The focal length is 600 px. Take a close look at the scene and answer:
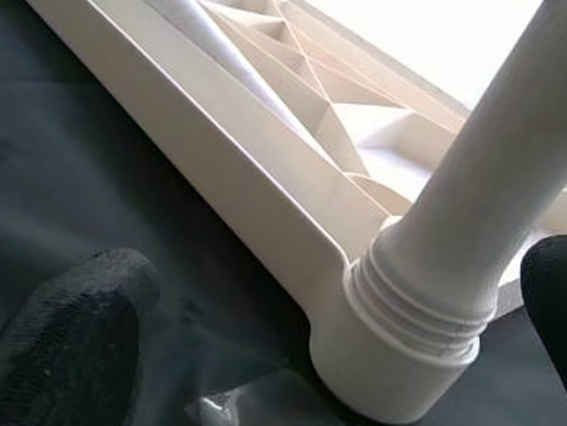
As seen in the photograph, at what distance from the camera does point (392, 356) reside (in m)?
0.22

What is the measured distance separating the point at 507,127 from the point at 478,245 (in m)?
0.04

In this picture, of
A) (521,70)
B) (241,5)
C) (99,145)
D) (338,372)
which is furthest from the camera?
(241,5)

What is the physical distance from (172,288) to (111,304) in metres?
0.17

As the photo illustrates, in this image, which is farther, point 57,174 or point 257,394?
point 57,174

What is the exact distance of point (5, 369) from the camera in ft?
0.21

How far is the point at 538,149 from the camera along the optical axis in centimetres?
18.4

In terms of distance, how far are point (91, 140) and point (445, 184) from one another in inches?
7.39

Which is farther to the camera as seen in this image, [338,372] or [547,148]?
[338,372]

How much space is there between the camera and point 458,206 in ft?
0.66

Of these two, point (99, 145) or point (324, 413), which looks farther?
point (99, 145)

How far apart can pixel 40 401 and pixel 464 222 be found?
16.4 centimetres

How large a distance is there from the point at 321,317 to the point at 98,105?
0.608ft

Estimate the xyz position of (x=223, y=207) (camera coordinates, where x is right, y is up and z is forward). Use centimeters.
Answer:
(-2.8, 0.2, 28.7)

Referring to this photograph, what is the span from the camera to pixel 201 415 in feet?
0.65

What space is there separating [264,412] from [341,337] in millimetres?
40

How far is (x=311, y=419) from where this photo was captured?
0.22 metres

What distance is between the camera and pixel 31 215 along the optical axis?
0.25m

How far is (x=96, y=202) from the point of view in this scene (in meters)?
0.27

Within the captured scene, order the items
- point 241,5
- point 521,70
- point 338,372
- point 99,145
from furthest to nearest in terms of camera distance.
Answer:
point 241,5 > point 99,145 > point 338,372 > point 521,70

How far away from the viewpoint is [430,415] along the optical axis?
0.813 feet

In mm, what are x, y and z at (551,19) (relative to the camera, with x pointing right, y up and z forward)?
(81, 59, 176)

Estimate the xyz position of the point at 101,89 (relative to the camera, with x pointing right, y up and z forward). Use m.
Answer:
(-0.108, 0.073, 0.356)
